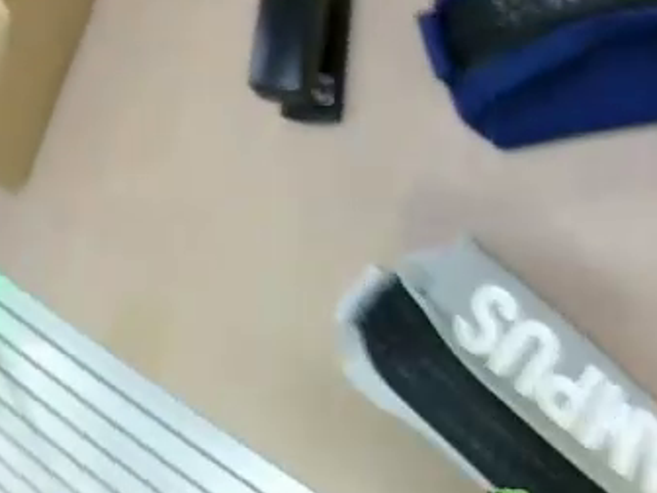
Give me the direct distance from the navy blue zip pouch at (x=652, y=30) to the grey pencil case at (x=554, y=421). Answer in millimetres. Digits only.
162

What depth does the camera see the grey pencil case at (x=554, y=421) at in millimetres? Digits only.
281

Is the black stapler at (x=304, y=0) farther from the camera than the navy blue zip pouch at (x=652, y=30), or is it the other way around?
black stapler

How far back from the lens is the surface at (x=528, y=400) in millimetres? Digits only.
288

